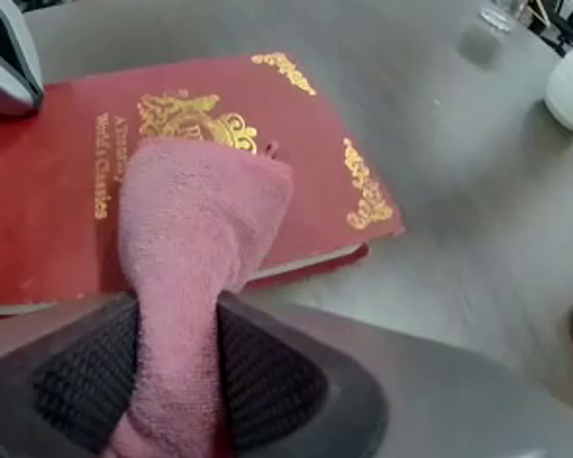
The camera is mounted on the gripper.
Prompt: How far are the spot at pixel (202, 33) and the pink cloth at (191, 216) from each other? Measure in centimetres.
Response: ~30.1 cm.

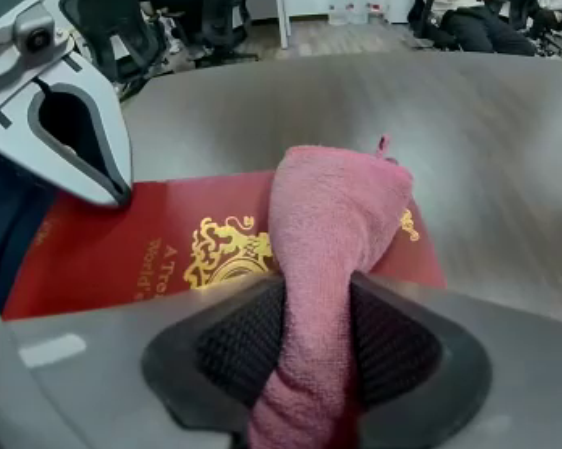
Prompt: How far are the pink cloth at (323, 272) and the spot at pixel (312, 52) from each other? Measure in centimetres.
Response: ~232.9 cm.

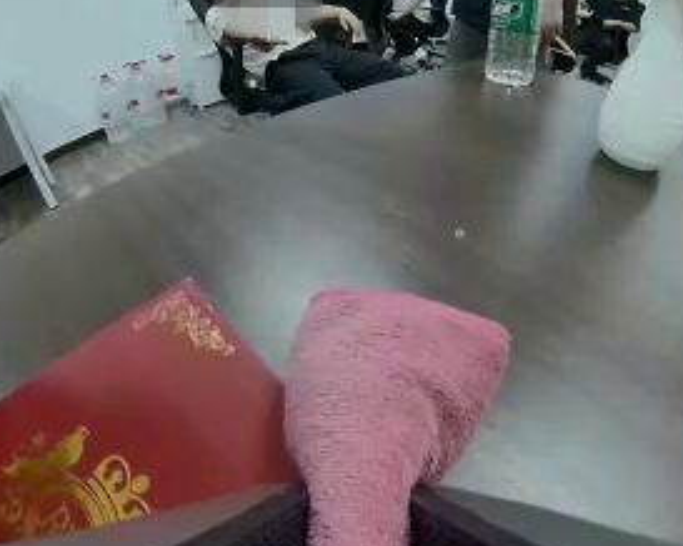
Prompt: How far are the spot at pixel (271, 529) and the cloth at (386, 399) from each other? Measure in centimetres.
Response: ~4.6 cm.

